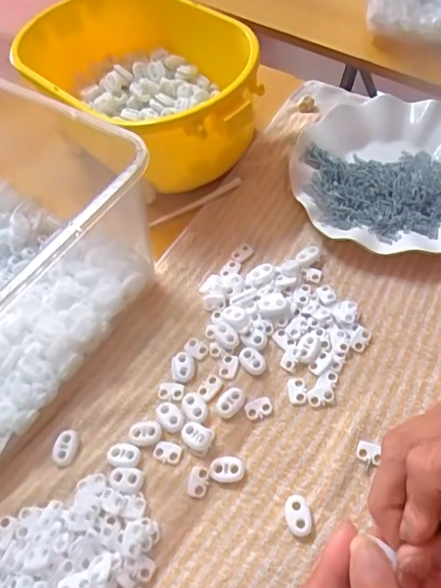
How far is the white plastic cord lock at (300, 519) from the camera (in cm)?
31.2
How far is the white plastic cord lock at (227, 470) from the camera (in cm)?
33.0
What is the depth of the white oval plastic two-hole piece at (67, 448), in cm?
34.6
